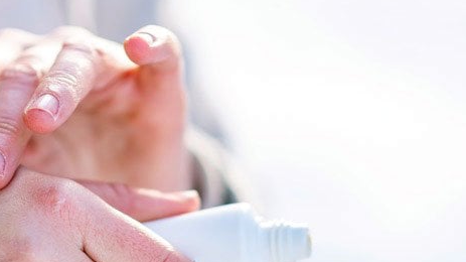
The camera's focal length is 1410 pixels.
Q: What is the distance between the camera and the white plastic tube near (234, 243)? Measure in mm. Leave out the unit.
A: 517
